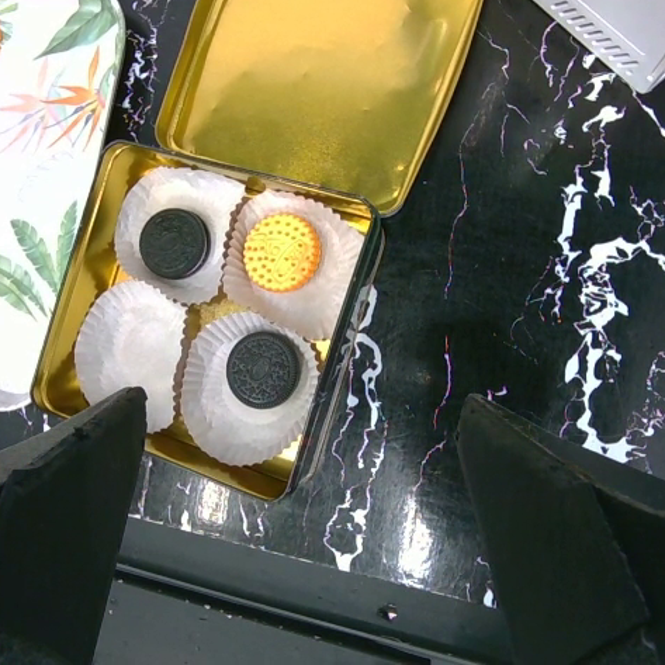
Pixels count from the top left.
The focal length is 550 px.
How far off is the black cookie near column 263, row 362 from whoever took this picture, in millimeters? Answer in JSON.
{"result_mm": 331}
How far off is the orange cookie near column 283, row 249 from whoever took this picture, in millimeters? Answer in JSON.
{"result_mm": 331}
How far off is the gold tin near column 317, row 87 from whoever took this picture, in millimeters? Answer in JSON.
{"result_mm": 347}
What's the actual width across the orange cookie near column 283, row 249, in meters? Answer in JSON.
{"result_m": 0.046}
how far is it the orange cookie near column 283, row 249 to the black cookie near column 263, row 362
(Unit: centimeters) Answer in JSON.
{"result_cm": 6.8}
